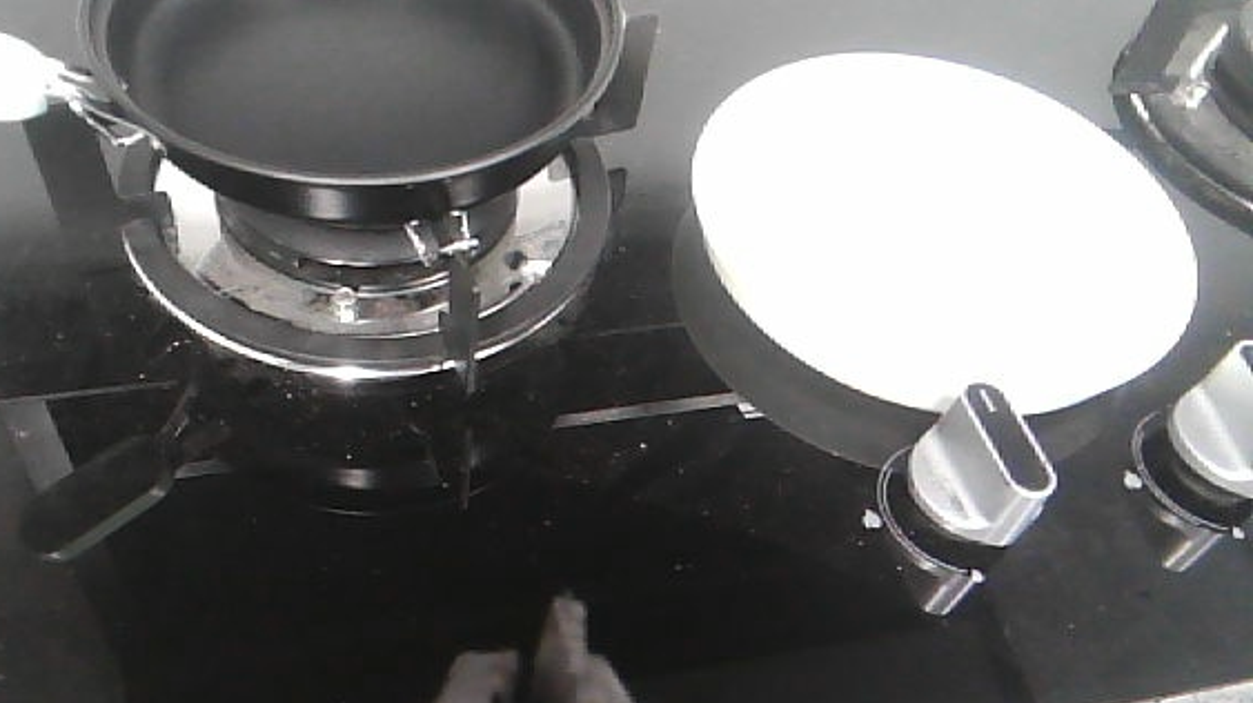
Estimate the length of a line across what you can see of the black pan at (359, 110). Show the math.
Physical span ≈ 13.2 cm
Edges: (119, 110), (590, 110)
Span in pixels = 590 - 119 = 471 px
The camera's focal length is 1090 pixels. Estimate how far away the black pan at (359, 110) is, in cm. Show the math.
Depth = focal length * physical span / span in pixels = 1090 * 13.2 / 471 = 30.5 cm
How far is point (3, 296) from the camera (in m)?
0.38
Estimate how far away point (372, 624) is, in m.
0.32
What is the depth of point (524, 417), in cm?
36.5
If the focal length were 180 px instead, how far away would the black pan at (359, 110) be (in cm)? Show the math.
Depth = focal length * physical span / span in pixels = 180 * 13.2 / 471 = 5.0 cm
